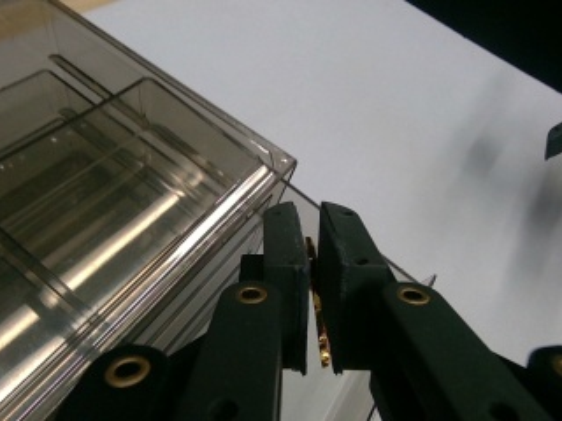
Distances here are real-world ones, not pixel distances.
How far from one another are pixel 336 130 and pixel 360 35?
15.8cm

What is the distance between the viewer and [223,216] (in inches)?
4.68

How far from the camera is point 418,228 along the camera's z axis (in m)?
0.28

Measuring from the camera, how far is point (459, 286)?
261 mm

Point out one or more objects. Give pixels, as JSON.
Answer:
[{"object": "clear divided box", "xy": [90, 200]}, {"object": "thin brass-coloured pin", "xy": [320, 327]}]

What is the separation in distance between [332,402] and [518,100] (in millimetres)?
387

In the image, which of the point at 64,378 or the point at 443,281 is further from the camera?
the point at 443,281

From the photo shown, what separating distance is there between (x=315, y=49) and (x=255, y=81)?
0.09m

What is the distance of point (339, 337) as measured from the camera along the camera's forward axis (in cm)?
8.1

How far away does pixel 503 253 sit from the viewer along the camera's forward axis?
288 mm

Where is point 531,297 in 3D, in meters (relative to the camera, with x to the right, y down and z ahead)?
(0.178, 0.062, 0.272)

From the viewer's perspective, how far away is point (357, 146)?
31.0 centimetres

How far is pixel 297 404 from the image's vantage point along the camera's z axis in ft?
0.63

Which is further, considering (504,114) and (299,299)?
(504,114)

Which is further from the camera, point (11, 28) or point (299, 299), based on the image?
point (11, 28)

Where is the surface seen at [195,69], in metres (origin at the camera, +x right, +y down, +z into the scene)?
(-0.070, -0.116, 0.310)

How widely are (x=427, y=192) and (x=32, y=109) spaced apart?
26.8 centimetres

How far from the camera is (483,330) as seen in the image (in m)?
0.25
